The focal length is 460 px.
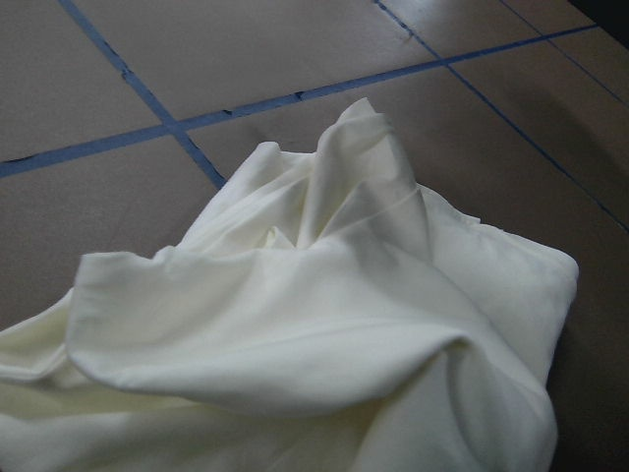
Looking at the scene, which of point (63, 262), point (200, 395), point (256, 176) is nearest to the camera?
point (200, 395)

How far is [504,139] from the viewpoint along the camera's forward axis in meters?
0.515

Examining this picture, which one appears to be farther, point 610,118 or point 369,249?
point 610,118

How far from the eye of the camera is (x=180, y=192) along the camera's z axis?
281 millimetres

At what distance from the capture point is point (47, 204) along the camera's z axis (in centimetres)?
24.0

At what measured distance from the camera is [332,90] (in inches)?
16.71

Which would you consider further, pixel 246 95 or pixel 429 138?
pixel 429 138

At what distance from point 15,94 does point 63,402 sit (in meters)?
0.196

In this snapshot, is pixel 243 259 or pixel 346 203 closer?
pixel 243 259

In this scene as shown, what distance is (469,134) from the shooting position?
48.6 cm

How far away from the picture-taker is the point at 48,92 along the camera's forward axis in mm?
285

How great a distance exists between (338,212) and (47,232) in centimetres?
15.6

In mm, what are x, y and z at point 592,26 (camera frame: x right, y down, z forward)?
(651, -499, 1067)

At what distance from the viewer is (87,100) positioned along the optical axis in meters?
0.295

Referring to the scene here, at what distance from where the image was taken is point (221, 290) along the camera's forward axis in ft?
0.689

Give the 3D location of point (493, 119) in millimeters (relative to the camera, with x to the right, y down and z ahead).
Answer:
(209, -139, 533)

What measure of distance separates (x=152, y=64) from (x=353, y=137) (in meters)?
0.166

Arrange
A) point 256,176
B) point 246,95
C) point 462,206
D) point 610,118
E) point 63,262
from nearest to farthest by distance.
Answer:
point 63,262 < point 256,176 < point 246,95 < point 462,206 < point 610,118

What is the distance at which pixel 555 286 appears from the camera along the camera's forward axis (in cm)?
32.2

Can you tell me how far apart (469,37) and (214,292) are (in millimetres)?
620

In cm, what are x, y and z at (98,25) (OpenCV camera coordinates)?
(-16.4, -16.2, 34.6)

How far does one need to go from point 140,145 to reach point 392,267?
17.6cm

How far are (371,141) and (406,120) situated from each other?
6.32 inches
